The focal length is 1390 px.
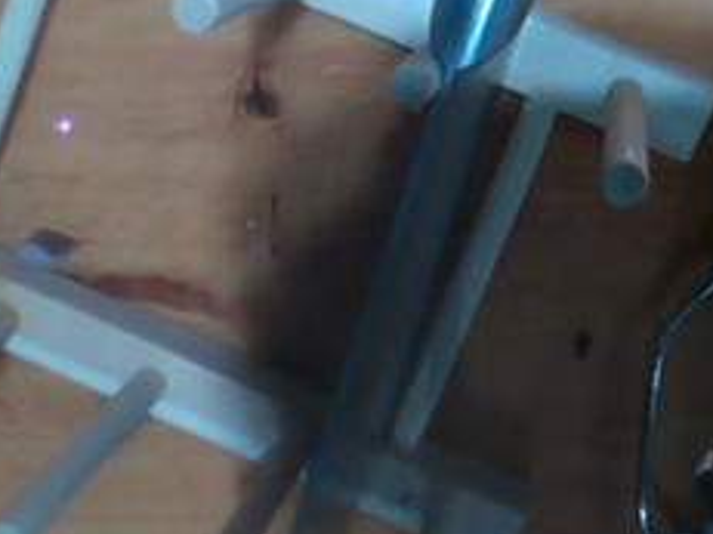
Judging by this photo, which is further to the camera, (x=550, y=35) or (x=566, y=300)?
(x=566, y=300)

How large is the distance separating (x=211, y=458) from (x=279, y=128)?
9.7 centimetres

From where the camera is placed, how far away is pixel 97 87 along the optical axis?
38.0 cm

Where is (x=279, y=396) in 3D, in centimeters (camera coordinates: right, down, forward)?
(-2.0, 3.5, 38.1)

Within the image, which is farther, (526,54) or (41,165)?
(41,165)

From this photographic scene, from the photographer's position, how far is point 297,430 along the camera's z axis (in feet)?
1.252

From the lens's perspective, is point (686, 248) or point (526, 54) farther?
point (686, 248)

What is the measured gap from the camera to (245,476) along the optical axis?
40.3 cm

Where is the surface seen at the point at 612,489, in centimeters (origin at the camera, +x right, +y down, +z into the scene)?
(7.1, 6.2, 38.5)

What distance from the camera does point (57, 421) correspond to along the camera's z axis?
1.339 feet

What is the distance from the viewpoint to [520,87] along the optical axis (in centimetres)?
34.4

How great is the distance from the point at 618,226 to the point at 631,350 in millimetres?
35

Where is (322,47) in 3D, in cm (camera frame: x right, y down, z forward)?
(-0.9, -5.7, 36.6)

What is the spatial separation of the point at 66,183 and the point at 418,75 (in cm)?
15.7

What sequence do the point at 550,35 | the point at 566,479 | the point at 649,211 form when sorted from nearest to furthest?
the point at 550,35 < the point at 649,211 < the point at 566,479

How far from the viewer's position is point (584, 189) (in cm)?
36.4

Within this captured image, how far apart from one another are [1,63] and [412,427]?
0.469ft

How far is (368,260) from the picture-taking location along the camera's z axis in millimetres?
380

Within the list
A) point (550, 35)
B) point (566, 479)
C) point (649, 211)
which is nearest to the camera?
point (550, 35)

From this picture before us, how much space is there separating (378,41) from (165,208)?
7.5 centimetres

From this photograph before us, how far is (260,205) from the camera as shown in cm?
38.1

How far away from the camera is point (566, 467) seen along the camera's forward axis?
386mm

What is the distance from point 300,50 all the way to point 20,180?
0.281 feet
